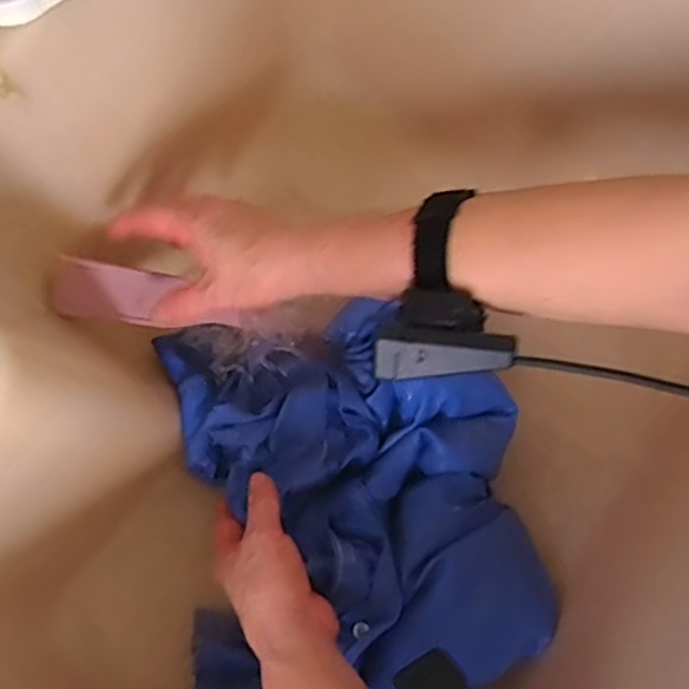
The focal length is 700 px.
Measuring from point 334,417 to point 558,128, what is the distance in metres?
0.267

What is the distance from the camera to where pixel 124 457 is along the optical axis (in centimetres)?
45.2

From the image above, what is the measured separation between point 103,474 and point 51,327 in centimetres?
10.2

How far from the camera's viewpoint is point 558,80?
0.500 m

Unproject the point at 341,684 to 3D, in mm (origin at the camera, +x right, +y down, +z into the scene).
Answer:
(-2, 176, 357)

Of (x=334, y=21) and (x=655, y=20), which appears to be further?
(x=334, y=21)

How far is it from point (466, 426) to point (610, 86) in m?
0.247

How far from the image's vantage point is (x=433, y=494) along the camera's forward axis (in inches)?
18.79

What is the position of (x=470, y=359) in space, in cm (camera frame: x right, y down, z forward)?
(6.2, 0.8, 35.8)

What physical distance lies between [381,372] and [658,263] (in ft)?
0.448

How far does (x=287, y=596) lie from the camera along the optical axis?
390 mm

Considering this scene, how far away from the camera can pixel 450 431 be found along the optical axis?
501 mm

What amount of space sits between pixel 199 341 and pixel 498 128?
286 millimetres

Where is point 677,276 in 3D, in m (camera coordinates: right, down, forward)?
(0.138, -0.028, 0.306)

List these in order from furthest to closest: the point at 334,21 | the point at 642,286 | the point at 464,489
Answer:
the point at 334,21 > the point at 464,489 > the point at 642,286

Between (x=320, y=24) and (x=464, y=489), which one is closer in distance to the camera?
(x=464, y=489)

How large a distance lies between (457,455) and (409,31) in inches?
12.32

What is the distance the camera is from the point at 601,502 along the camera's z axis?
514 millimetres

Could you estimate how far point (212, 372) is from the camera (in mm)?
523

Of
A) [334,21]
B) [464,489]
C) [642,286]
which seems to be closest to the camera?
[642,286]

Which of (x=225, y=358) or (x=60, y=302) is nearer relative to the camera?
(x=60, y=302)

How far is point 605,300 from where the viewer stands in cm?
32.9

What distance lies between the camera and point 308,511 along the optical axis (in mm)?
485
